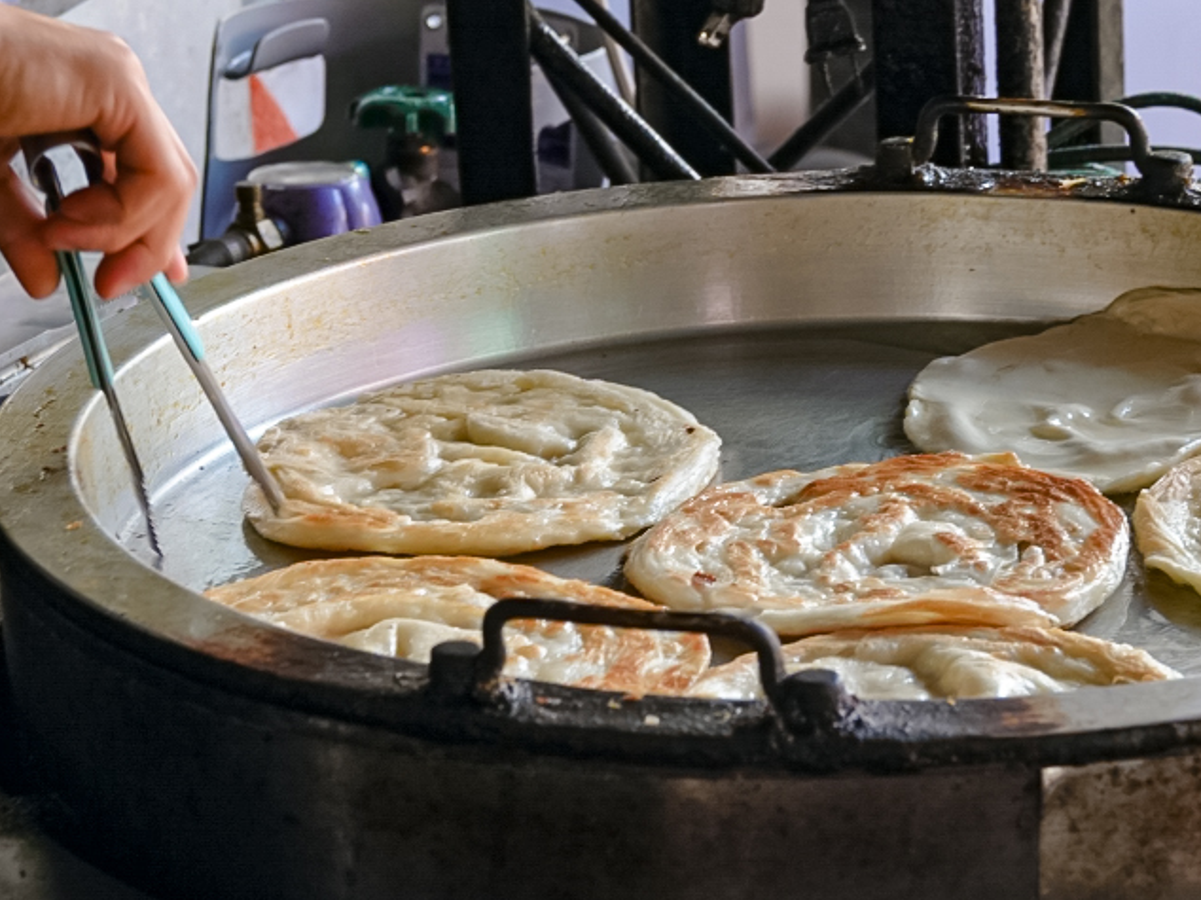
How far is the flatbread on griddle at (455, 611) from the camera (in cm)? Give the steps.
Opposite edges: (208, 589), (707, 668)
Real size: about 38.1 cm
Size in pixels = sqrt((707 - 208)^2 + (668 - 589)^2) = 505 px
Focal length: about 1900 px
Distance from the camera = focal length * real size / size in pixels = 1900 * 38.1 / 505 = 143.3 cm
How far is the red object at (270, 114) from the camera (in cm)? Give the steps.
Opposite edges: (255, 74), (276, 148)
Real size: about 16.1 cm
Size in pixels = sqrt((276 - 255)^2 + (148 - 74)^2) = 77 px
Distance from the camera = focal length * real size / size in pixels = 1900 * 16.1 / 77 = 397.3 cm
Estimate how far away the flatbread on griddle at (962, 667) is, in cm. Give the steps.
Opposite edges: (706, 670), (1175, 670)
Real size: about 32.8 cm
Size in pixels = 1175 - 706 = 469 px
Distance from the camera = focal length * real size / size in pixels = 1900 * 32.8 / 469 = 132.9 cm
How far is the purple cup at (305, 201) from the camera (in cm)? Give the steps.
Opposite edges: (245, 181), (370, 181)
Real size: about 18.0 cm
Size in pixels = 370 - 245 = 125 px
Distance from the camera = focal length * real size / size in pixels = 1900 * 18.0 / 125 = 273.6 cm
